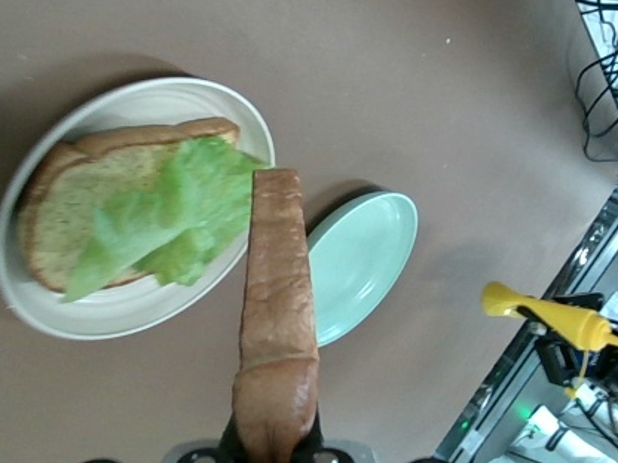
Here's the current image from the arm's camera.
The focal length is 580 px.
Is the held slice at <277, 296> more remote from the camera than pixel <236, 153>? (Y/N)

N.

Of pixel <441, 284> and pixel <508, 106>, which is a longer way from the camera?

Pixel <441, 284>.

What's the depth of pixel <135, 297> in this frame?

17.0 inches.

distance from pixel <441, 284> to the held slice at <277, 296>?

30.9 inches.

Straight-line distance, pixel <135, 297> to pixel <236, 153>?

5.3 inches.

